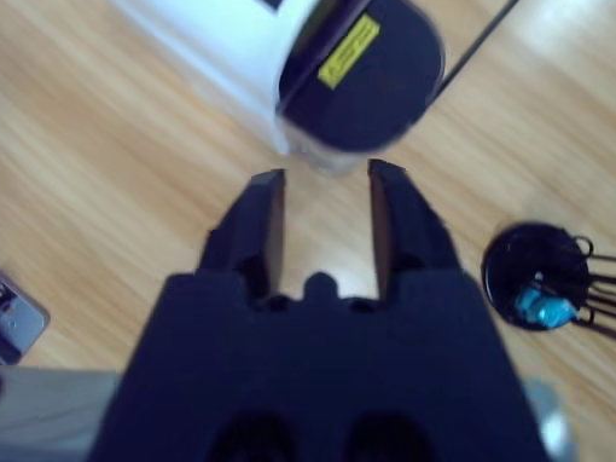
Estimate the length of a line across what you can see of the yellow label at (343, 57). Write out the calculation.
True size ≈ 4.9 cm
Endpoints: (324, 83), (373, 20)
Apparent size = √((373 − 324)² + (83 − 20)²) = 80 px
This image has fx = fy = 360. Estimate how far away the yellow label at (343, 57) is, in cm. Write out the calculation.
Depth = focal length × true size / apparent size = 360 × 4.9 / 80 = 22.1 cm
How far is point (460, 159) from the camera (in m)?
0.382
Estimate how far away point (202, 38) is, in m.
0.195
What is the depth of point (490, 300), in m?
0.366
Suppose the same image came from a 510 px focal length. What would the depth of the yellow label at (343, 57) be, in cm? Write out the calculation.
Depth = focal length × true size / apparent size = 510 × 4.9 / 80 = 31.2 cm
